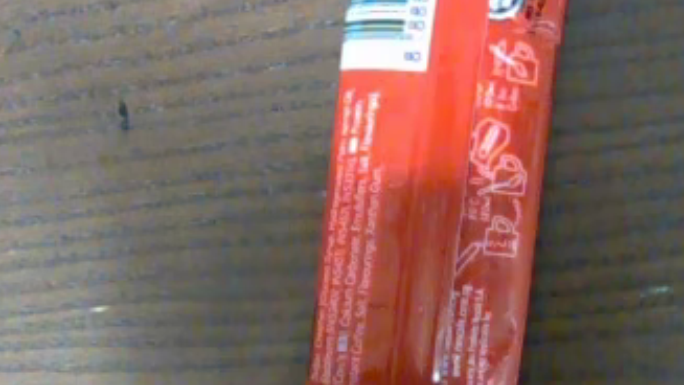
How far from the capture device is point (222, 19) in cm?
10.9

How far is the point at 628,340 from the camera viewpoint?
0.093 meters

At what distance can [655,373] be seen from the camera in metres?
0.092

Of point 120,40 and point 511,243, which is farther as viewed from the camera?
point 120,40

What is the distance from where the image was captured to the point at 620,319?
9.3 cm

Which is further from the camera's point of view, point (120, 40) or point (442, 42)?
point (120, 40)

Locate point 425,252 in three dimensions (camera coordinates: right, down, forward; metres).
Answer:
(0.011, 0.008, 0.087)

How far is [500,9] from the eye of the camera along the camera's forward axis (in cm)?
8.8

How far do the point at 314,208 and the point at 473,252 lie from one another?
0.028 m

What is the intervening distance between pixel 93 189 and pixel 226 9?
3.7cm

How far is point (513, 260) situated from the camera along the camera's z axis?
8.8 cm

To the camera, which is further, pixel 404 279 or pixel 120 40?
pixel 120 40

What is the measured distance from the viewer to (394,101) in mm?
89

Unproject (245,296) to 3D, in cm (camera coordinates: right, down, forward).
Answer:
(-1.5, 1.6, 10.6)

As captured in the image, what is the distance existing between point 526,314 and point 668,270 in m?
0.021

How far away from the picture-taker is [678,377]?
0.091m

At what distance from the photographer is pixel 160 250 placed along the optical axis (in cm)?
11.0

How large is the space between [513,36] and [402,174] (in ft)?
0.075

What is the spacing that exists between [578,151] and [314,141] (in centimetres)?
3.9

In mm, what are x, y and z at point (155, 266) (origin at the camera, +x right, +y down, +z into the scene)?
(-30, 12, 110)

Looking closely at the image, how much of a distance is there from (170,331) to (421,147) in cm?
5.1
